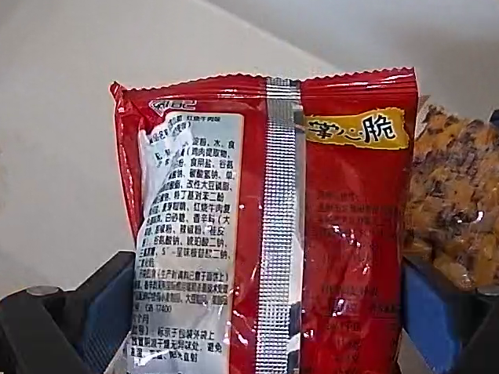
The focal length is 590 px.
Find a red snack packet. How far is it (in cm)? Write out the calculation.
Pixel: (264, 191)
Endpoints: (137, 252), (399, 249)
Apparent size = √((399 - 137)² + (252 - 249)²) = 262 px
Real size ≈ 6.2 cm
Depth = focal length × real size / apparent size = 590 × 6.2 / 262 = 14.0 cm
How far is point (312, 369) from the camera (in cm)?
12.5
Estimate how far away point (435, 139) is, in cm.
18.4
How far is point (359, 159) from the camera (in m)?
0.142
